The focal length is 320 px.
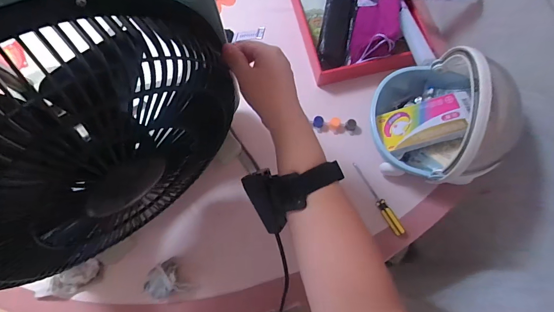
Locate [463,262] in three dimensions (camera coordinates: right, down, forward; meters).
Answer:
(0.559, 0.319, 0.967)

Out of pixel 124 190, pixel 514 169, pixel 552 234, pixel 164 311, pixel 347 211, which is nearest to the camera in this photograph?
pixel 347 211

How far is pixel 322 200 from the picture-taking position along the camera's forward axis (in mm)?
305

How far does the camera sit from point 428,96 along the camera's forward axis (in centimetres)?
55.6

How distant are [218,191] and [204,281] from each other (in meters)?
0.15

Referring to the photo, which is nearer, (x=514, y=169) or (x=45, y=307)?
(x=45, y=307)

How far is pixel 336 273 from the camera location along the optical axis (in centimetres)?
29.6

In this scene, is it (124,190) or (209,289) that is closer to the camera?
(124,190)

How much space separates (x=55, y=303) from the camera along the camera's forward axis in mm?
515

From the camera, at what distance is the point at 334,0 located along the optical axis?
23.95 inches

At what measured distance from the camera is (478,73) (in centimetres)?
40.7

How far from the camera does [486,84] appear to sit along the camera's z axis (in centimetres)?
39.4

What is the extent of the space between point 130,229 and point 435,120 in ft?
1.55

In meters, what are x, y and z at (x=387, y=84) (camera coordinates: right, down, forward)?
(0.180, -0.117, 0.528)

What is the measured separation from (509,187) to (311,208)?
61.0cm

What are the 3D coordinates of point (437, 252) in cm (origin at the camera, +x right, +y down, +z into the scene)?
(53.2, 32.1, 107.4)

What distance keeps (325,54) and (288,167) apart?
0.35 meters

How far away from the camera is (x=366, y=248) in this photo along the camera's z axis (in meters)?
0.29

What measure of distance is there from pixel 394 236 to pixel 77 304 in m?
0.52

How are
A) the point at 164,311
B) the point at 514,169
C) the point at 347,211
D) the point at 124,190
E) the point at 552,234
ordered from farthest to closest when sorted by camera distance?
the point at 514,169 → the point at 552,234 → the point at 164,311 → the point at 124,190 → the point at 347,211

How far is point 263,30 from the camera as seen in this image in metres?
0.60

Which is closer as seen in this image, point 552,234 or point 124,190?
point 124,190

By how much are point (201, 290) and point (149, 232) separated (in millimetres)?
132
